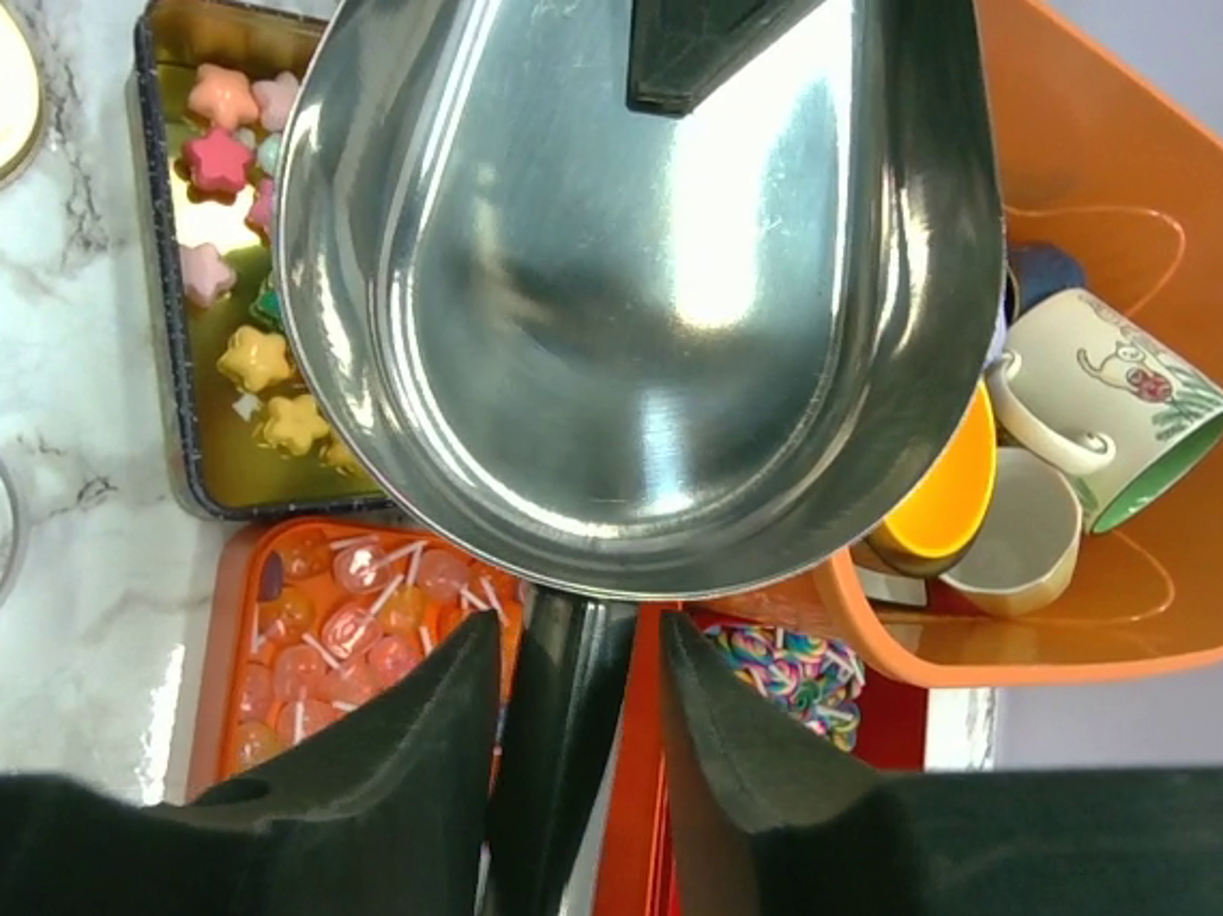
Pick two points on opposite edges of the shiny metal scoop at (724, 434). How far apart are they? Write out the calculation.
Real size ≈ 10.0 cm
Edge pixels: (340, 434), (951, 434)
Apparent size = 951 - 340 = 611 px
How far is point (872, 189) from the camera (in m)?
0.16
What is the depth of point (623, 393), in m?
0.16
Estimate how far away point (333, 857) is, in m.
0.05
